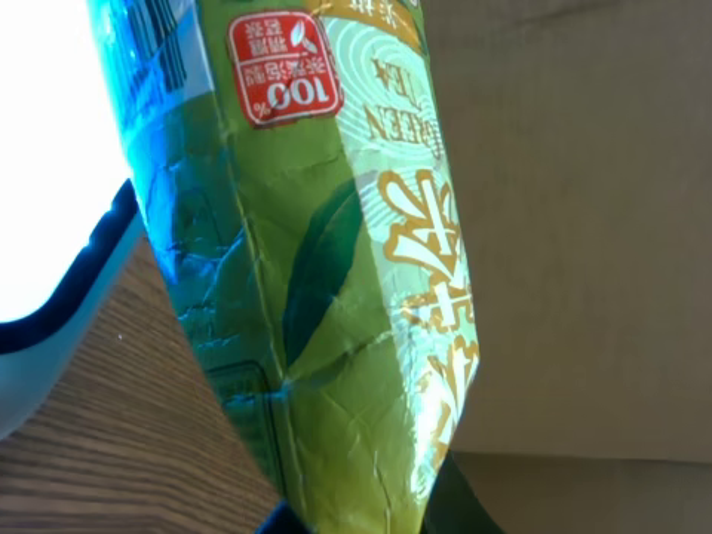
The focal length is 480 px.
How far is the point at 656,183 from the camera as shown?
244mm

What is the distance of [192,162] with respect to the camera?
0.228 feet

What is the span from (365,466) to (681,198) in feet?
0.865

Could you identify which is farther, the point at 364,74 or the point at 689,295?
the point at 689,295

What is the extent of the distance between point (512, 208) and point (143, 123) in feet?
0.780

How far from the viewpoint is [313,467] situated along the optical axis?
0.206ft

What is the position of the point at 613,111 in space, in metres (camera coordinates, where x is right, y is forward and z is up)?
(0.116, 0.210, 0.070)

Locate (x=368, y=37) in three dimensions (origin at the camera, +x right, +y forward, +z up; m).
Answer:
(0.002, 0.075, 0.036)

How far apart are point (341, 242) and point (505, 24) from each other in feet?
0.524

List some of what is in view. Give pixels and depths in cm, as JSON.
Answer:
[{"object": "packet", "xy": [340, 267], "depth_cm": 6.6}]

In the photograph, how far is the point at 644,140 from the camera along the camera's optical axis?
0.222 meters

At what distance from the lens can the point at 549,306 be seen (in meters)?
0.369

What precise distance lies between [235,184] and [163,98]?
1.8cm

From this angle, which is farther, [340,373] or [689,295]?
[689,295]

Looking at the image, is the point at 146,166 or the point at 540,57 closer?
the point at 146,166

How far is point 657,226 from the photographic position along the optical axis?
0.893 feet

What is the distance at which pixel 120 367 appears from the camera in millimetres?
193

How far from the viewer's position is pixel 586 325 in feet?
1.270
